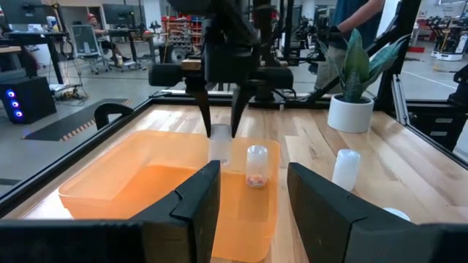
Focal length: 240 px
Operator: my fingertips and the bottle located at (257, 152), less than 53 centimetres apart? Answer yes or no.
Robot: yes
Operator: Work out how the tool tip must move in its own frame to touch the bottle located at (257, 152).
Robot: right by 2.3 centimetres, then down by 9.7 centimetres, then forward by 23.8 centimetres
